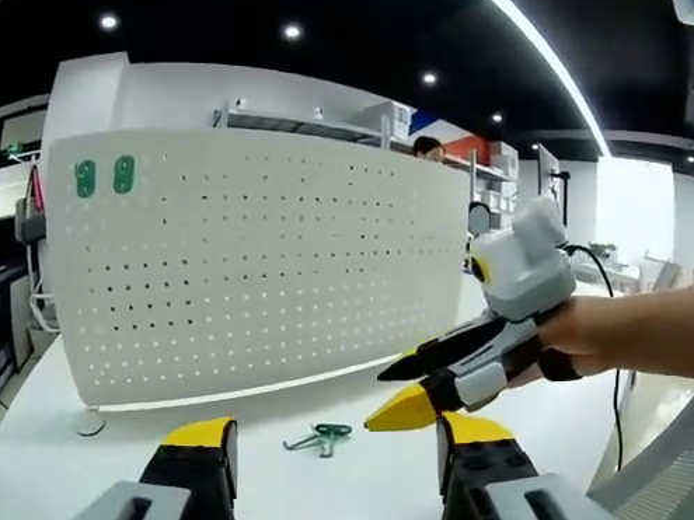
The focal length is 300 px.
The real-world distance between the hook at pixel 318,436 and the surface at 126,254 is approximately thirty-two centimetres.
The real-world distance between the surface at 192,285 and the surface at 342,107 is approximately three hundred twenty-six centimetres.
The real-world distance between the surface at 150,435 and the surface at 410,216 is approximately fifty-one centimetres.
The real-world distance between the surface at 299,126 and the surface at 523,96 is approximately three hundred three centimetres.
